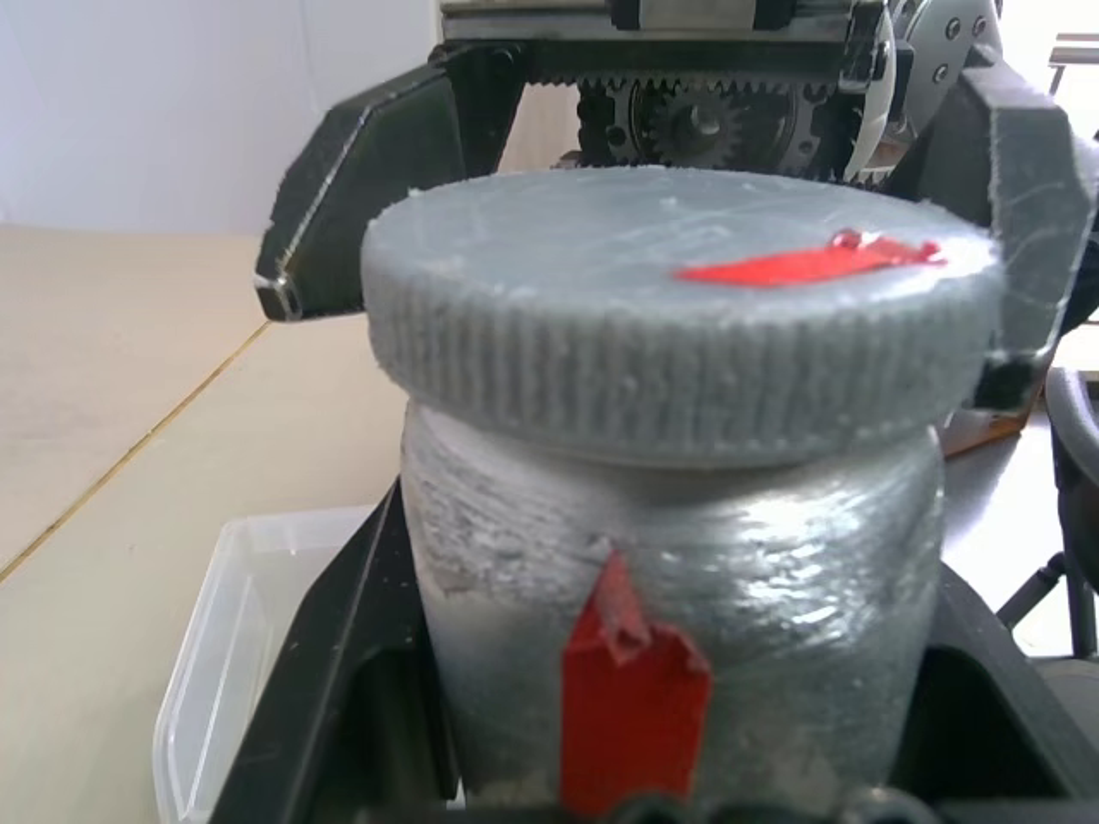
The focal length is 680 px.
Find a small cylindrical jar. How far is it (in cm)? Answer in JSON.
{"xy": [787, 505], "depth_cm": 5.7}
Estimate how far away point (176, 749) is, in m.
0.16
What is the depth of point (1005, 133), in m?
0.07
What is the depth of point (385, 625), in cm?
6.2
